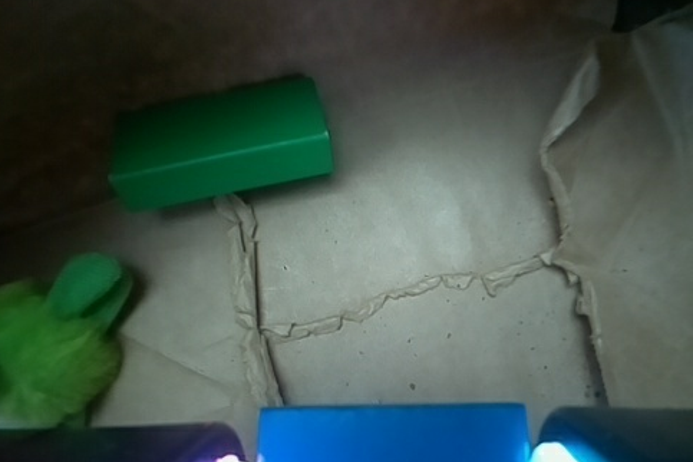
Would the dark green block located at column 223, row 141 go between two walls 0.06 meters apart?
yep
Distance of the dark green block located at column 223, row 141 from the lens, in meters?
0.137 meters
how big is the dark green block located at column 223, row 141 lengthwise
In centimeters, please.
6.4 centimeters
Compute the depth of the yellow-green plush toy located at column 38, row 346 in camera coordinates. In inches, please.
5.0 inches
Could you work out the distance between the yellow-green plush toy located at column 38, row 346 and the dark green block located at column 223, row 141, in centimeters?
7.8 centimeters
